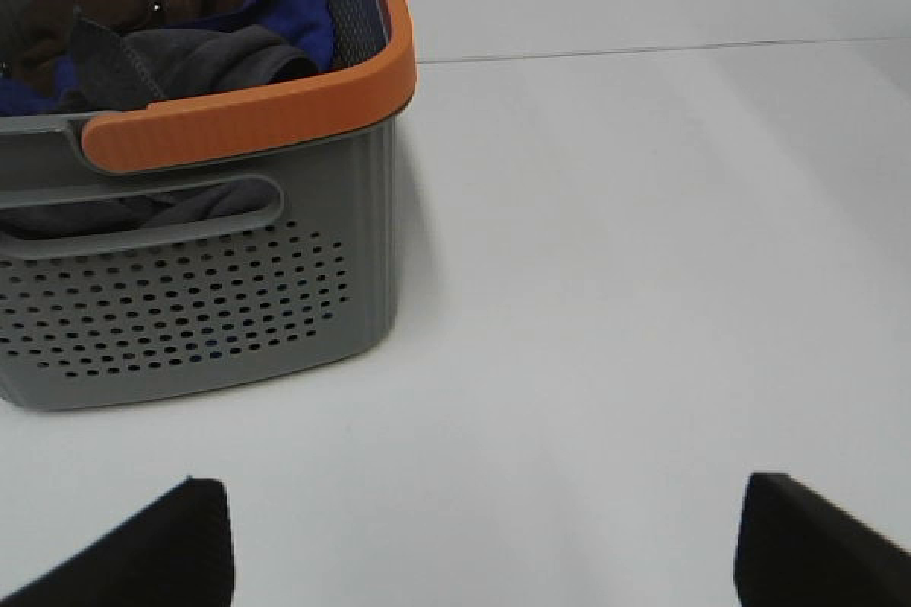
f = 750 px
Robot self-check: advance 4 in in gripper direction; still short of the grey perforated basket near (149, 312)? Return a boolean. True
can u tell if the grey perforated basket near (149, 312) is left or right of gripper left
